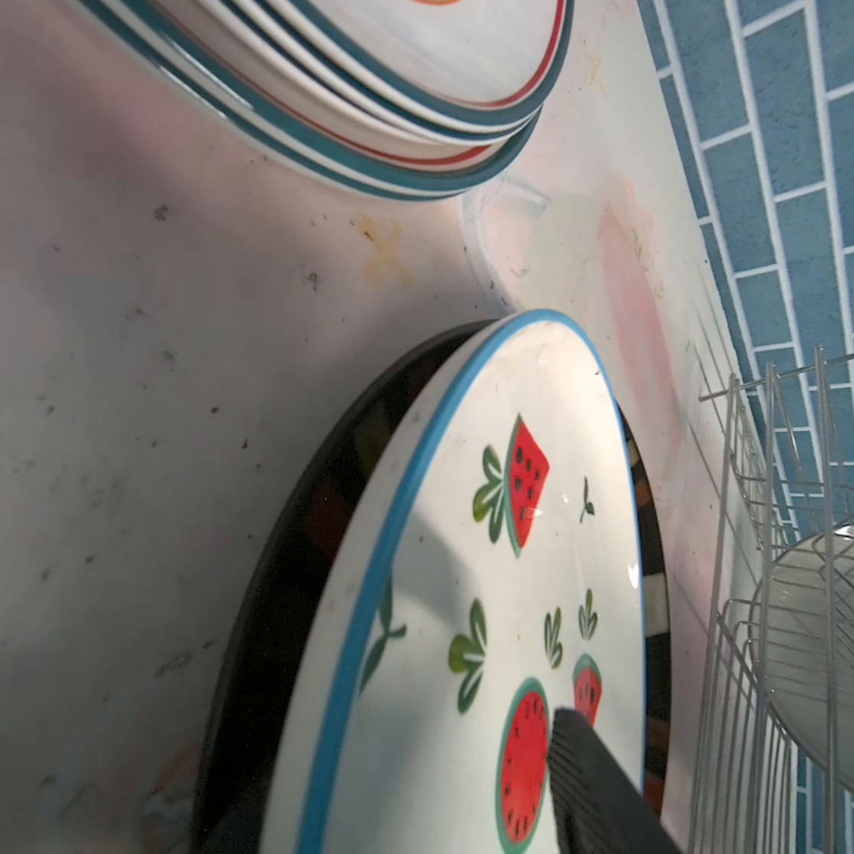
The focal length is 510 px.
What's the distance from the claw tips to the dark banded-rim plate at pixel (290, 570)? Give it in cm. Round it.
4 centimetres
